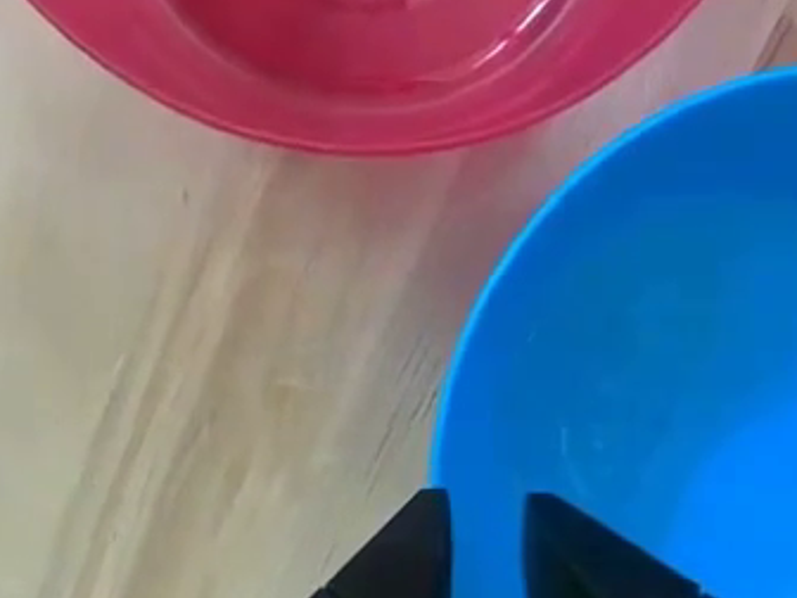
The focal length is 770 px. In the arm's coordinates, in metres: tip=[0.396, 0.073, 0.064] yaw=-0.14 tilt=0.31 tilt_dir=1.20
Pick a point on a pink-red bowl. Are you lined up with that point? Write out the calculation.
Pink-red bowl: pixel (364, 41)
Going straight down, the gripper lands at: (470, 513)
Offset right in the picture ≈ -0.019 m
Offset up in the picture ≈ 0.088 m
Picture right, in the arm's axes = (cos(yaw), sin(yaw)) = (cos(-0.14), sin(-0.14)) = (0.990, -0.140)
Picture up, in the arm's axes = (-sin(yaw), cos(yaw)) = (0.140, 0.990)
Move = offset right * picture right + offset up * picture up = -0.019 * (0.990, -0.140) + 0.088 * (0.140, 0.990) = (-0.006, 0.090) m
Target = tip + move = (0.396, 0.073) + (-0.006, 0.090) = (0.390, 0.163) m
Distance to move = sqrt((-0.006)^2 + 0.090^2) = 0.090 m
Lined up (within 0.02 m)? 0.090 >= 0.02, so no
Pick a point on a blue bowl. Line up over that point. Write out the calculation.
Blue bowl: pixel (793, 423)
Going straight down, the gripper lands at: (470, 513)
Offset right in the picture ≈ 0.070 m
Offset up in the picture ≈ 0.013 m
Picture right, in the arm's axes = (cos(yaw), sin(yaw)) = (cos(-0.14), sin(-0.14)) = (0.990, -0.140)
Picture up, in the arm's axes = (-sin(yaw), cos(yaw)) = (0.140, 0.990)
Move = offset right * picture right + offset up * picture up = 0.070 * (0.990, -0.140) + 0.013 * (0.140, 0.990) = (0.071, 0.003) m
Target = tip + move = (0.396, 0.073) + (0.071, 0.003) = (0.467, 0.076) m
Distance to move = sqrt(0.071^2 + 0.003^2) = 0.071 m
Lined up already (within 0.02 m)? 0.071 >= 0.02, so no
